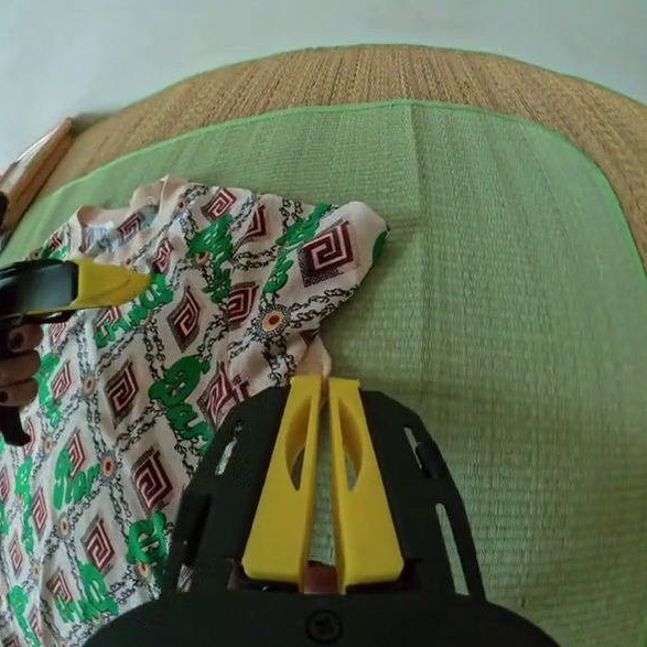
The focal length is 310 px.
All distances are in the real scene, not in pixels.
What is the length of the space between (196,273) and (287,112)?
10.55 inches

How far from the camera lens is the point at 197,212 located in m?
0.308

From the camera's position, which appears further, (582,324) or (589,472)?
(582,324)

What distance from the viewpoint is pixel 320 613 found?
38 mm

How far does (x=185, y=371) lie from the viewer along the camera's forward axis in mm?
227

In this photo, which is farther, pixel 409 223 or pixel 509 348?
pixel 409 223

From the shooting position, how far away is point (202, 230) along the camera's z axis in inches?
11.51

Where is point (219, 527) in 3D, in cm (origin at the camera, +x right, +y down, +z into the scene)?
(-2.4, 4.5, 5.7)

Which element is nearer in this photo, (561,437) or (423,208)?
(561,437)

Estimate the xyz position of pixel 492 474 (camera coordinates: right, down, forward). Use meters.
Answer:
(0.105, 0.088, 0.158)

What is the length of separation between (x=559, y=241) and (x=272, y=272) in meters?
0.240

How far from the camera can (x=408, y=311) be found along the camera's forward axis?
0.216 meters

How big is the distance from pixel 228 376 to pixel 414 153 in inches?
10.88

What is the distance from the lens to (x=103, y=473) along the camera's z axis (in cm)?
20.3

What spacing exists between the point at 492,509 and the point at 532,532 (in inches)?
1.34

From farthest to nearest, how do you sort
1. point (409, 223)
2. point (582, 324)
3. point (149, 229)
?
point (149, 229)
point (409, 223)
point (582, 324)

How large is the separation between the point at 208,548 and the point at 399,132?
0.384 metres

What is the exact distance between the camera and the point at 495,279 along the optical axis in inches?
8.51

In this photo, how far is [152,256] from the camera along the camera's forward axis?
11.85 inches

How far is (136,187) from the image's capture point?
383 millimetres

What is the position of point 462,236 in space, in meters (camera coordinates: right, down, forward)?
(0.111, -0.074, 0.238)

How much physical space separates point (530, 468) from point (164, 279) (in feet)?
1.106

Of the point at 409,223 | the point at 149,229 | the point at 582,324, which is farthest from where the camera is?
the point at 149,229
